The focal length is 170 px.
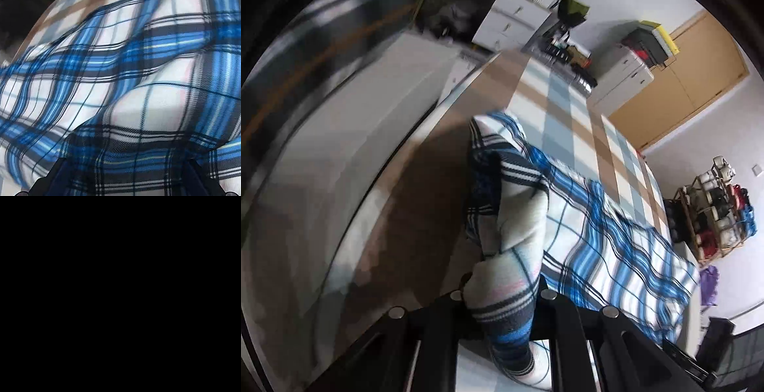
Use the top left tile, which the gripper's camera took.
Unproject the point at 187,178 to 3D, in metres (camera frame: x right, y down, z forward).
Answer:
(0.040, 0.048, 0.092)

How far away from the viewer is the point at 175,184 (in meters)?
0.099

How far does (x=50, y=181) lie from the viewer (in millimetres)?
81

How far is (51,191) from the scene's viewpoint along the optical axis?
0.249ft

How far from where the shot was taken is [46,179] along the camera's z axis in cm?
8.2

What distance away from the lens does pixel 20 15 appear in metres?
1.474

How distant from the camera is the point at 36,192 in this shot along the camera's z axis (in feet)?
0.230

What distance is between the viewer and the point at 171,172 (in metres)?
0.102

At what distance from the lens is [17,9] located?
55.24 inches

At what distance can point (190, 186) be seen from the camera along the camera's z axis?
85mm
